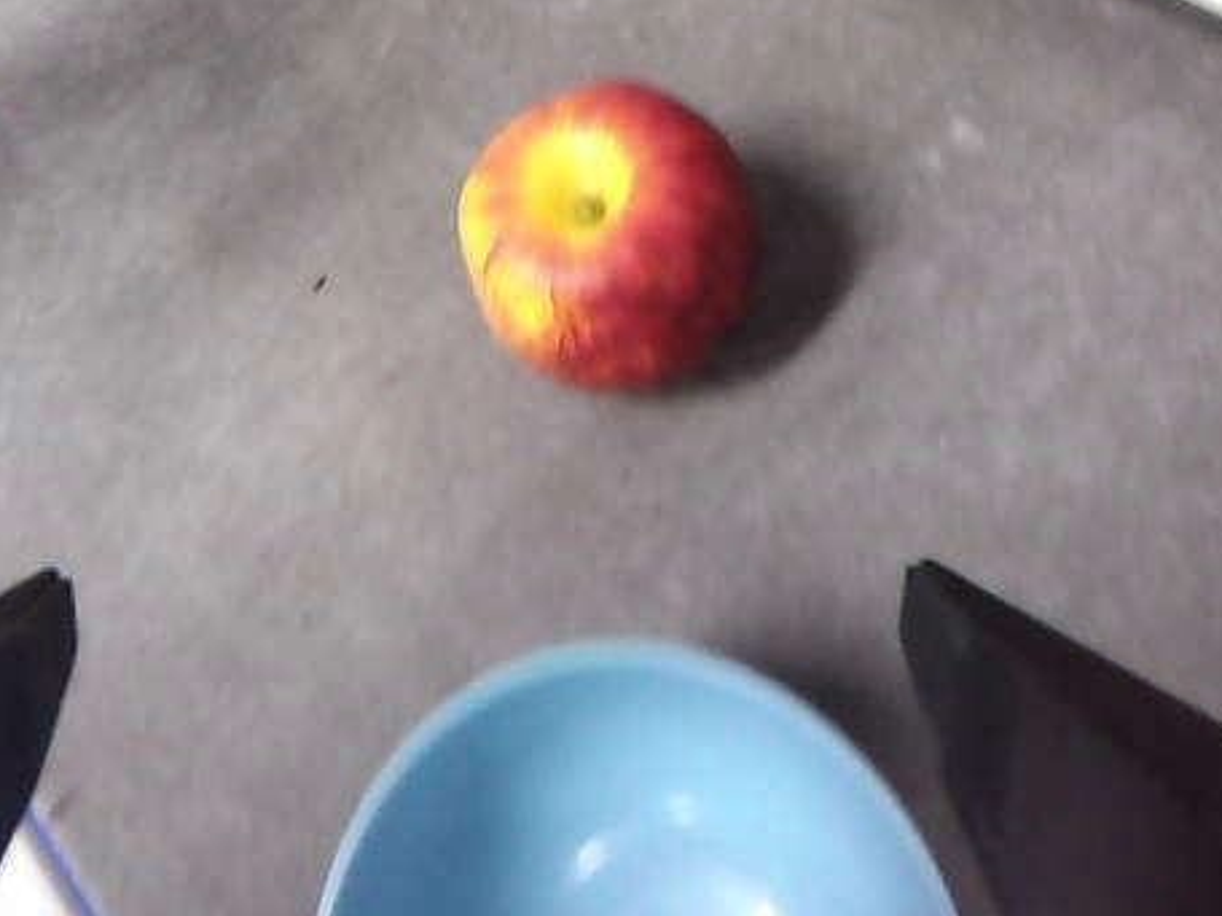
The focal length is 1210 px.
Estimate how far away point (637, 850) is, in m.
0.270
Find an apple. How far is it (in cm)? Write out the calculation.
Pixel: (608, 208)
Edges: (563, 95), (659, 383)
Span in pixels = sqrt((659 - 563)^2 + (383 - 95)^2) = 304 px
Physical span: about 7.4 cm
Distance = focal length * physical span / span in pixels = 1210 * 7.4 / 304 = 29.5 cm
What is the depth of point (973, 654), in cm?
10.5
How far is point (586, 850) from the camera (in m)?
0.271
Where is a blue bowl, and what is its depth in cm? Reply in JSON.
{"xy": [624, 799], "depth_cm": 26.9}
